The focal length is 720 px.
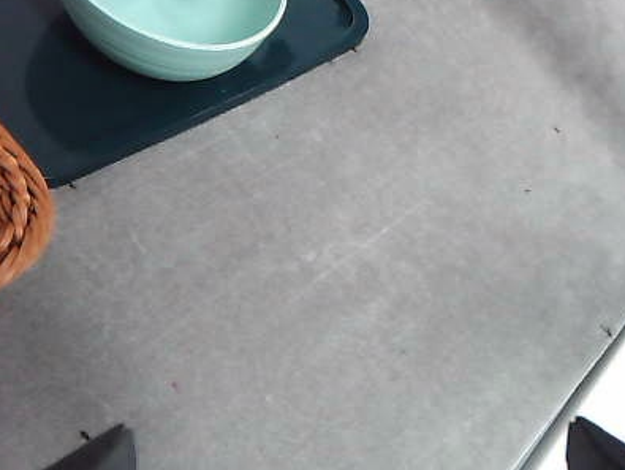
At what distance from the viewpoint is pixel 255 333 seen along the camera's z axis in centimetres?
35.9

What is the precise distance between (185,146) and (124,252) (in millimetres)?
75

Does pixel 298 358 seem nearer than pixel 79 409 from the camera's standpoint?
No

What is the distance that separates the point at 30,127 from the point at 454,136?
263 mm

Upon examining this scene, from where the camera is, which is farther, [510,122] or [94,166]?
[510,122]

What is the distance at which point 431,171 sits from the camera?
461 mm

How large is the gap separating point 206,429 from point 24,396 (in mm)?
78

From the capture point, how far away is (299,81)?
1.490ft

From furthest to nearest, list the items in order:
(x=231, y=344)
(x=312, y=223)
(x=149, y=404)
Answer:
(x=312, y=223), (x=231, y=344), (x=149, y=404)

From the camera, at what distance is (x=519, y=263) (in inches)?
17.82

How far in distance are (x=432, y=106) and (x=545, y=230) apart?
11.3cm

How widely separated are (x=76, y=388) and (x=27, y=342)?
29mm

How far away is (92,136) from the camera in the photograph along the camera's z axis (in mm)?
374

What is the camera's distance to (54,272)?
1.101 ft

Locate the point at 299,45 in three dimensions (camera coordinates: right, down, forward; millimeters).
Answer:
(-8, -120, 464)

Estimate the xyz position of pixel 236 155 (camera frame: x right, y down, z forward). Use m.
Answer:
(-0.042, -0.044, 0.408)

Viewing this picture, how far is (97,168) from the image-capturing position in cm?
36.8

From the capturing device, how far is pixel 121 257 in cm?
35.2

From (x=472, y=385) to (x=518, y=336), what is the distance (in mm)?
51

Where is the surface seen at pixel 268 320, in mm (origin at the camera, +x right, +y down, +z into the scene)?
(-22, 44, 365)

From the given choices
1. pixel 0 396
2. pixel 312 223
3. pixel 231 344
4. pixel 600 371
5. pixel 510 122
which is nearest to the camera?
pixel 0 396

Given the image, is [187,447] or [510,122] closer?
[187,447]

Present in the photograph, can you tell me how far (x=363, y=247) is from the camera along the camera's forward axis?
0.411 m
